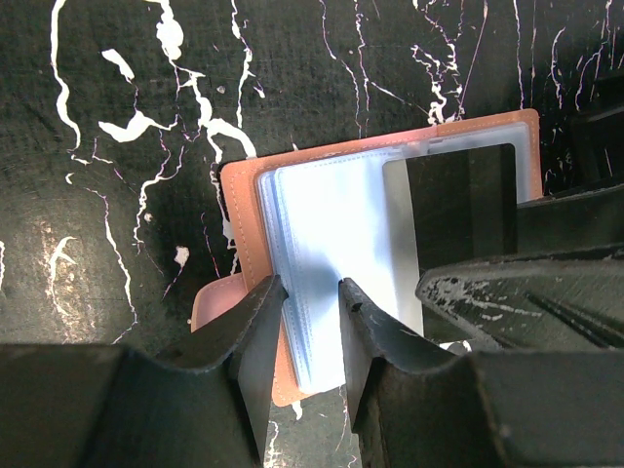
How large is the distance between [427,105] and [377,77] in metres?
0.028

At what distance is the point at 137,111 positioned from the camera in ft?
0.422

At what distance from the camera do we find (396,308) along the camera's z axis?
0.552 feet

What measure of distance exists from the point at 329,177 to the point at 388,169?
0.026m

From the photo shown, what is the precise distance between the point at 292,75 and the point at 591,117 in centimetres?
13.4

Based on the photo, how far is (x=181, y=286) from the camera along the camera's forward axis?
14.3cm

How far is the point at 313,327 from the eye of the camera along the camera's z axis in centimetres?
15.7

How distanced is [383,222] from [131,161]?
0.323ft

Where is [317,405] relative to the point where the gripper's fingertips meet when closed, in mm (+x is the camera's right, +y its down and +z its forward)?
(4, 58, 25)

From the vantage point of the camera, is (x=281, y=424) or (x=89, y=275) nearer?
(x=89, y=275)

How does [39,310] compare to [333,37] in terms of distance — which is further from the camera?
[333,37]

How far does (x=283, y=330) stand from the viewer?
0.515ft

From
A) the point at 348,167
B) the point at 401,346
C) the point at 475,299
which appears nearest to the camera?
the point at 401,346

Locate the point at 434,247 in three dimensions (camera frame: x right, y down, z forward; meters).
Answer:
(0.052, 0.004, 0.163)

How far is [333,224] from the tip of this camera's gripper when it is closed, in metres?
0.026

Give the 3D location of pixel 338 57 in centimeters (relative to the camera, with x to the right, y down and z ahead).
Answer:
(1.0, -7.3, 15.3)

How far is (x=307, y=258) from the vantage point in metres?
0.150

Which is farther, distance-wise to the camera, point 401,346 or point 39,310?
point 39,310

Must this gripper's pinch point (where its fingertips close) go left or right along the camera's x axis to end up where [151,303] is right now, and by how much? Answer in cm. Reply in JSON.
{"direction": "left", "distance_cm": 5.8}

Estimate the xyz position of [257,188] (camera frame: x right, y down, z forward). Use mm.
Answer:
(-21, -18, 142)

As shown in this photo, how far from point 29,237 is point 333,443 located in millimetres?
154

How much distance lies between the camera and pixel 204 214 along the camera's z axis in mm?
142

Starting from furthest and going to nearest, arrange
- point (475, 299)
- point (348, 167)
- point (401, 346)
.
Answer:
point (348, 167) → point (475, 299) → point (401, 346)

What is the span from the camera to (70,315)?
0.428 ft

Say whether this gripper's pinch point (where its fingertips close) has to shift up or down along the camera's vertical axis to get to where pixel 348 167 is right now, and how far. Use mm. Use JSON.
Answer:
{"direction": "up", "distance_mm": 47}

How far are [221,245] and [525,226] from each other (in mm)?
125

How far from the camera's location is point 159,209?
0.136 meters
